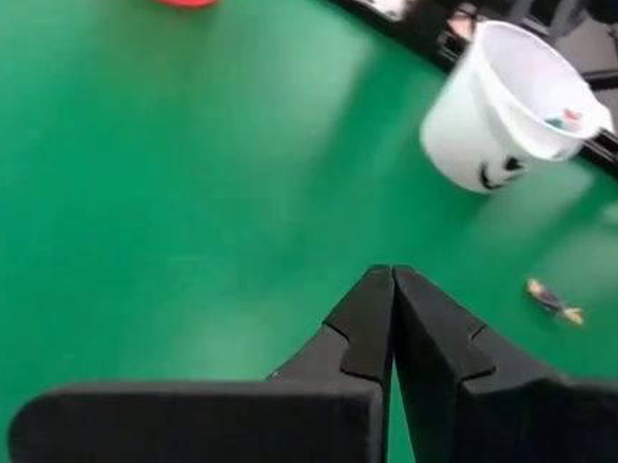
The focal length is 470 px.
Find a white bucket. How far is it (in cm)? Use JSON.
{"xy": [502, 111], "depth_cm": 39.3}
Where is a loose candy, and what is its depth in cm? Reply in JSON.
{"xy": [552, 299], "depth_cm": 43.9}
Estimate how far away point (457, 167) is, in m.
0.463
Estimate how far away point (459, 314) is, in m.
0.079
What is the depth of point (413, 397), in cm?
8.1
